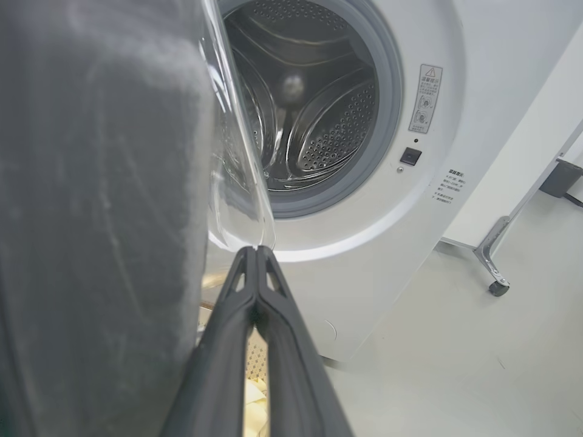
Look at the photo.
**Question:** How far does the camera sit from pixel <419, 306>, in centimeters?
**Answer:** 93.8cm

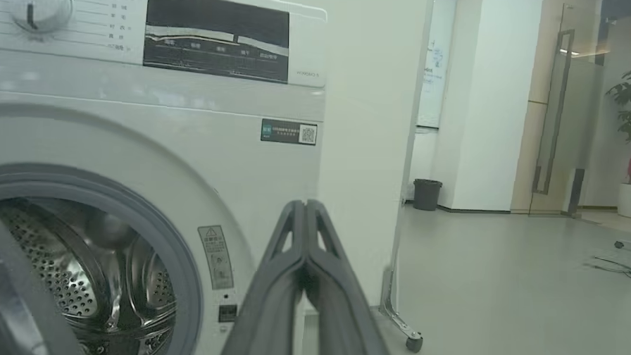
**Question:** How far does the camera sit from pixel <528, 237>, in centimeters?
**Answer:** 286.0cm

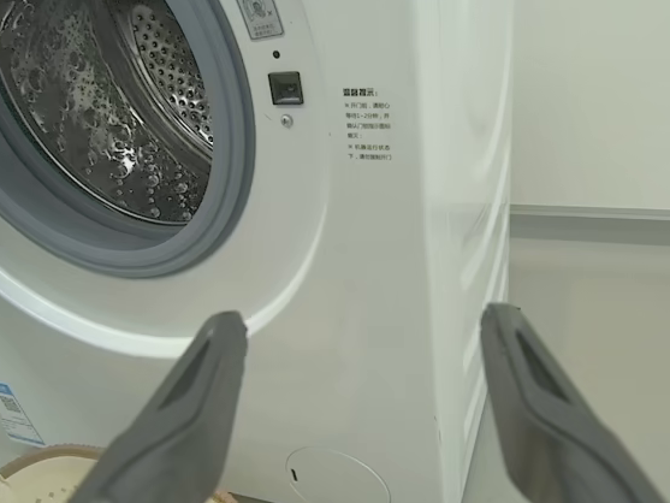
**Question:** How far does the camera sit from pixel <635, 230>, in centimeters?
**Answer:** 107.0cm

